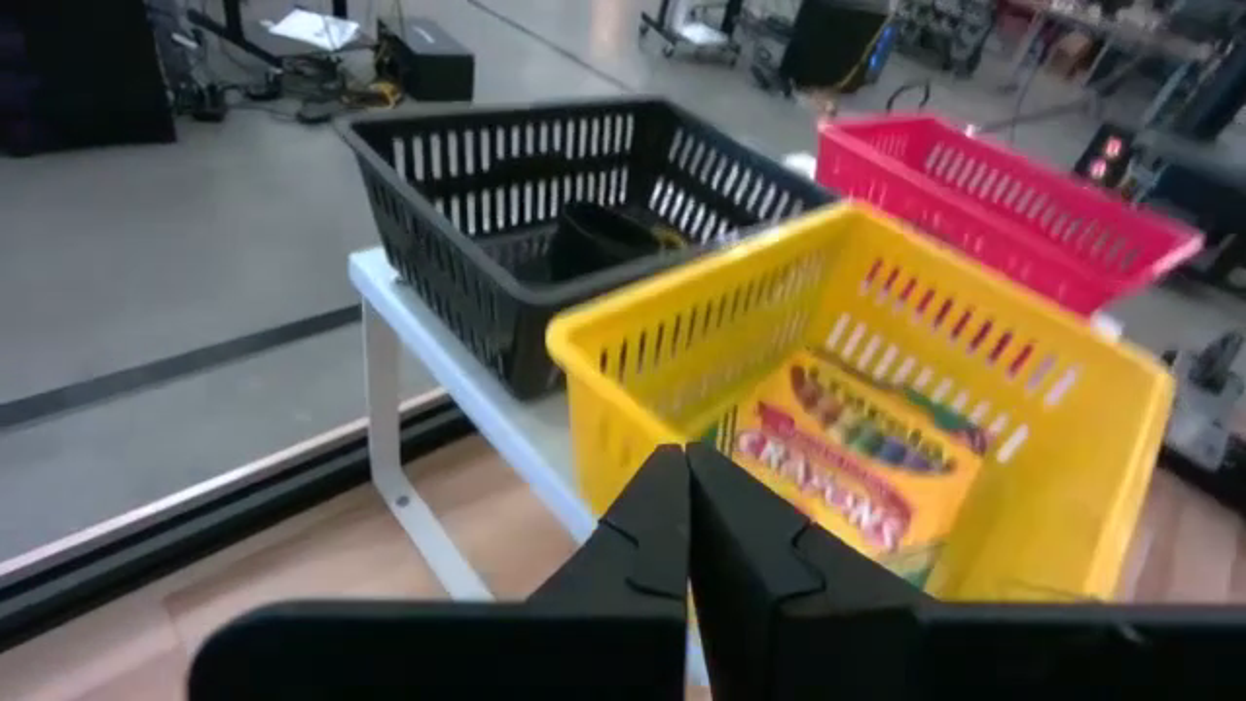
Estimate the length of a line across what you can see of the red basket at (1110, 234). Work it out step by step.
True size: about 15.4 cm
Edge pixels: (822, 136), (1155, 279)
Size in pixels = sqrt((1155 - 822)^2 + (279 - 136)^2) = 362 px
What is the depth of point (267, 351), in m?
1.427
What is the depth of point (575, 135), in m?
0.261
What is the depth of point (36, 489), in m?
1.087
